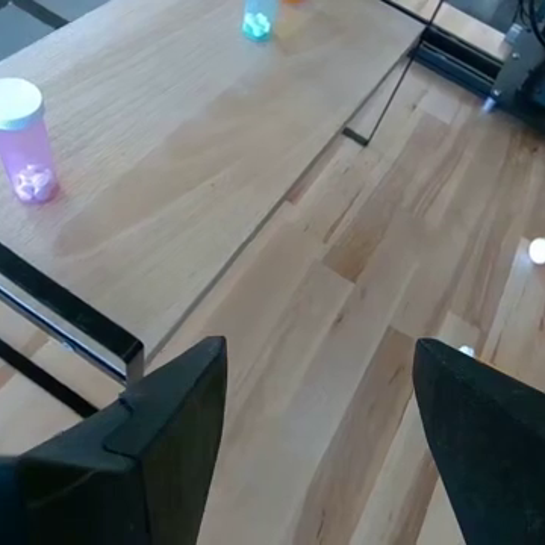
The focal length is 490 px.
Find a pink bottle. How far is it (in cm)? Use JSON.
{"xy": [6, 97], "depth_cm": 21.1}
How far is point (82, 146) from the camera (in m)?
0.287
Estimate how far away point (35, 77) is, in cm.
30.3
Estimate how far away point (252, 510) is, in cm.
34.7
